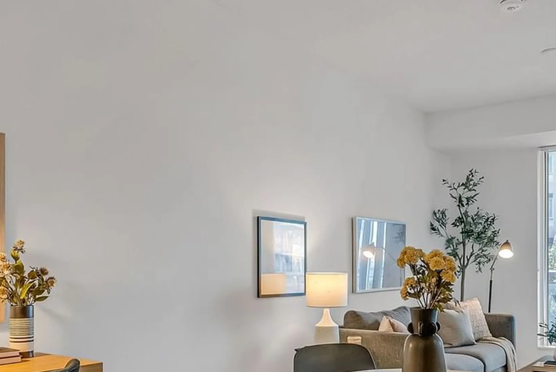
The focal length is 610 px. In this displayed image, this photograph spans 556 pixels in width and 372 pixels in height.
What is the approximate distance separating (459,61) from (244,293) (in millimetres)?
2606

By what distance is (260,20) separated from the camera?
4.40 metres

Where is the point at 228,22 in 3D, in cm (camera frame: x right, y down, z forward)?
(-31, -106, 428)

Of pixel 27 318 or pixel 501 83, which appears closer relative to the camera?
pixel 27 318

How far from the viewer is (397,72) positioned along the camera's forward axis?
5.39 m

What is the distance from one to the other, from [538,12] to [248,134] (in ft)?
6.79

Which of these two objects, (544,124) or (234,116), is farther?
(544,124)

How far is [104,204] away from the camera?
3341 mm

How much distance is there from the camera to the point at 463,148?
6741 millimetres

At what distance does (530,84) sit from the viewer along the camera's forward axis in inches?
219

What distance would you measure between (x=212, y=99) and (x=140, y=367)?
68.9 inches

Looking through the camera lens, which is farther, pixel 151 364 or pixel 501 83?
pixel 501 83

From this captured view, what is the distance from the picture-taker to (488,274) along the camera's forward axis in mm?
6755

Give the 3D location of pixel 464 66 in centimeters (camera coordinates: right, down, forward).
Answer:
(157, -98, 515)

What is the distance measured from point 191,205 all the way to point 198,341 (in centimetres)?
85

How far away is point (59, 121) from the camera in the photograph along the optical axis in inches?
126

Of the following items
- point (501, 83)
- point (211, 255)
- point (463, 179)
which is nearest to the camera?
point (211, 255)

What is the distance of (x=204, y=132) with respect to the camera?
13.1 feet

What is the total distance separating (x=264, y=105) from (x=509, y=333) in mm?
3280

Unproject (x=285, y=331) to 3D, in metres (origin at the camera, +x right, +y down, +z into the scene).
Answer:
(0.06, 1.10, 4.47)

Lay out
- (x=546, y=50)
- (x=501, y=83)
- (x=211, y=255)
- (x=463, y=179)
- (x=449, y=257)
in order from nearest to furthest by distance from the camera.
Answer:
(x=449, y=257) < (x=211, y=255) < (x=546, y=50) < (x=501, y=83) < (x=463, y=179)

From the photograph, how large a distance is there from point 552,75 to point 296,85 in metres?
2.29

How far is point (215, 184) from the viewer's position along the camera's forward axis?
158 inches
